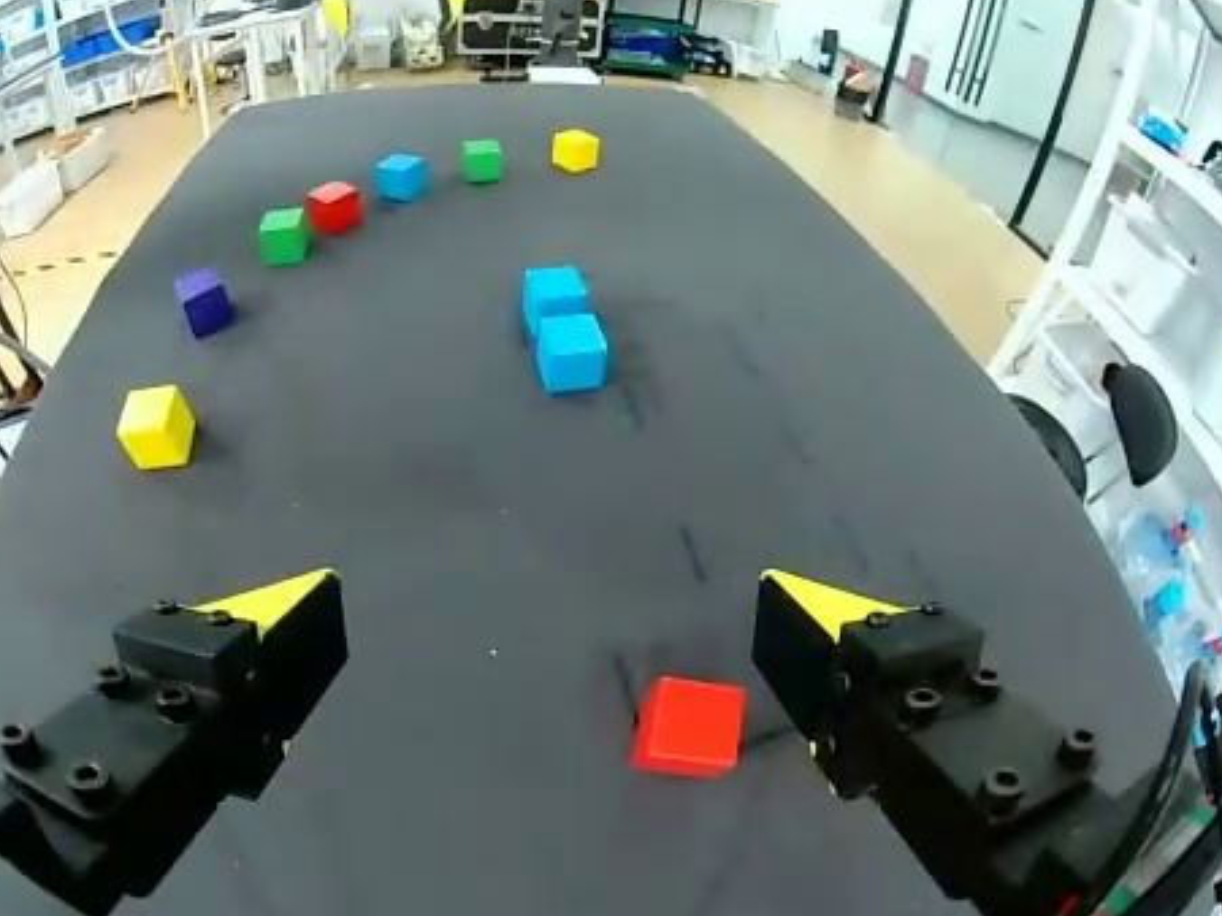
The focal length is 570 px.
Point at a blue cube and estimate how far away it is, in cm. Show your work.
Location: (573, 342)
Endpoints: (567, 315), (577, 390)
Size in pixels = sqrt((577 - 567)**2 + (390 - 315)**2) = 76 px
Actual size ~ 4.0 cm
Distance = focal length * actual size / size in pixels = 570 * 4.0 / 76 = 30.0 cm
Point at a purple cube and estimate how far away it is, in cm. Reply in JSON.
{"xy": [207, 302], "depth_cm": 30.1}
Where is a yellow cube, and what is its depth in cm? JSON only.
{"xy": [158, 424], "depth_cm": 22.1}
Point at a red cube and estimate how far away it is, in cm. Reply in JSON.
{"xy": [689, 724], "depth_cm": 15.9}
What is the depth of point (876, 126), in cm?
364.2
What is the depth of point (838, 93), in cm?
364.5
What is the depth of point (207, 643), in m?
0.061
